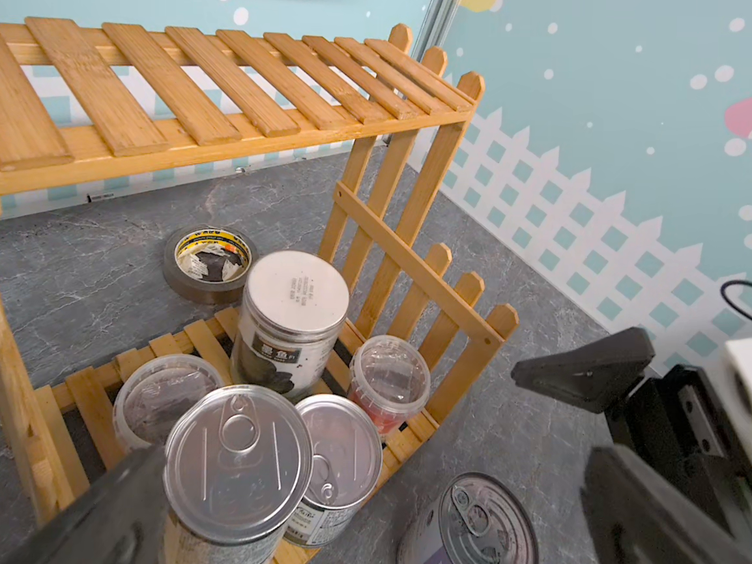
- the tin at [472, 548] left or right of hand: right
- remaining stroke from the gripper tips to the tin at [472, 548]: 4.2 inches
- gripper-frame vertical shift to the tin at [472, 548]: 8.6 inches down
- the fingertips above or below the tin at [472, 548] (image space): above
